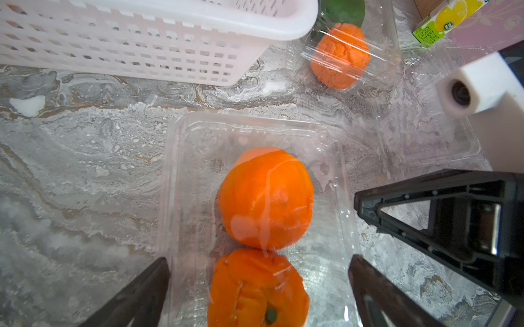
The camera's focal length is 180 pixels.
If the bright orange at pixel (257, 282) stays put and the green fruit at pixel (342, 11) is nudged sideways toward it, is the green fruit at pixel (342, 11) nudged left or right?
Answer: left
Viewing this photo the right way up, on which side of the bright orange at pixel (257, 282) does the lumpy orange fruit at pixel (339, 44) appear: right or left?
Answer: right
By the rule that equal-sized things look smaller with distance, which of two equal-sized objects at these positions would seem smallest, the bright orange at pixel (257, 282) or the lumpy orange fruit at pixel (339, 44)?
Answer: the lumpy orange fruit
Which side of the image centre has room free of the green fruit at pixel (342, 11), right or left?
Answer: left
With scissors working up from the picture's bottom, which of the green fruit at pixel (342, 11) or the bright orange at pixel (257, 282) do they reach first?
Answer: the bright orange
